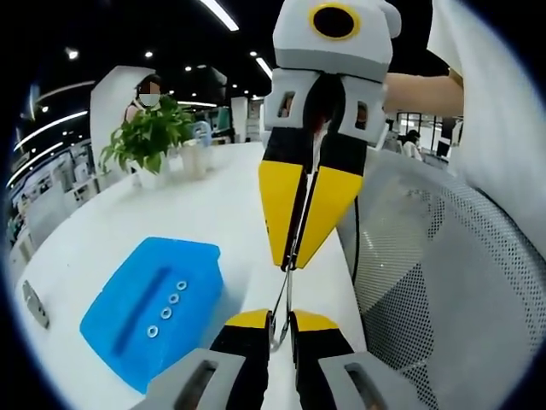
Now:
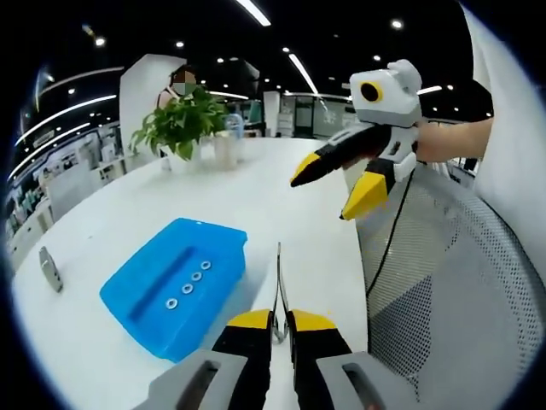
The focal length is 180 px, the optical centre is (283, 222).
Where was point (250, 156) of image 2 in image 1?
[219, 164]
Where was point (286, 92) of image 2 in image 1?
[253, 97]
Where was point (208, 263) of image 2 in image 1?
[184, 283]
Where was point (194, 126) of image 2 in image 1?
[161, 138]
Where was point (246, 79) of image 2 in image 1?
[214, 86]
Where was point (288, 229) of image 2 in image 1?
[264, 236]
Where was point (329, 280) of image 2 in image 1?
[314, 287]
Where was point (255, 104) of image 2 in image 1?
[223, 111]
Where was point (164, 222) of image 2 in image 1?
[136, 242]
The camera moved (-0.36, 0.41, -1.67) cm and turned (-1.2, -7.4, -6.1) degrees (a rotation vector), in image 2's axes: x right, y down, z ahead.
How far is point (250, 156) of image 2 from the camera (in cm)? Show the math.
Match in image 1: (219, 164)
Lens distortion: too large to triangulate
Depth by eye ≈ 80.2 cm
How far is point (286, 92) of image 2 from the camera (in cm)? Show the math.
Match in image 1: (253, 97)
Lens distortion: too large to triangulate
Depth by eye ≈ 468.1 cm
